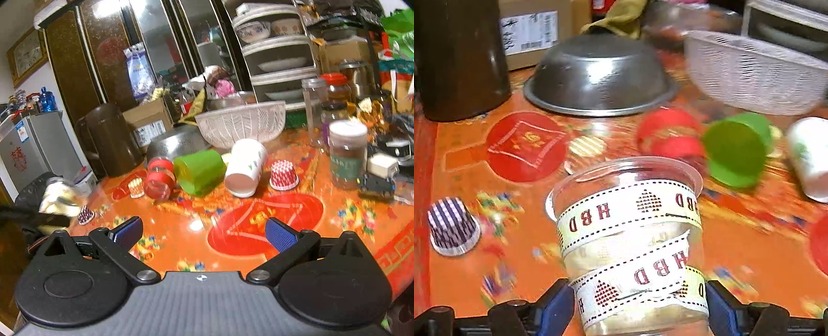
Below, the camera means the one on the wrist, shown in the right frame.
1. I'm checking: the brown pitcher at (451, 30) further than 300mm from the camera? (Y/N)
Y
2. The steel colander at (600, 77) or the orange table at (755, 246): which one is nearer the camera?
Looks like the orange table.
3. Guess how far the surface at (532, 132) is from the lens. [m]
Roughly 0.454m.
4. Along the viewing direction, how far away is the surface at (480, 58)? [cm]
Close to 47.1cm.
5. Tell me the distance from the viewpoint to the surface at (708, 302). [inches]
Roughly 4.8in from the viewpoint.
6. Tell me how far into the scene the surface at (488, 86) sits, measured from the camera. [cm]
About 49.6cm from the camera.
